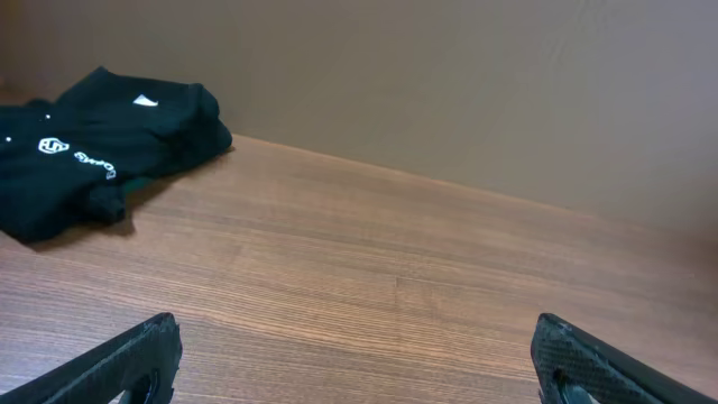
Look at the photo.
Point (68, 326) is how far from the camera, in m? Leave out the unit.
0.257
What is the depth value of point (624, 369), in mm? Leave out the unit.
65
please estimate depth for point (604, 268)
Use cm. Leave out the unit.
50.9
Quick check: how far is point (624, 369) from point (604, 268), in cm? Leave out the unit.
53.6
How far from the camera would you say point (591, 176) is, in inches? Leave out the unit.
24.8
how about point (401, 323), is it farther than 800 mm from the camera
Nope
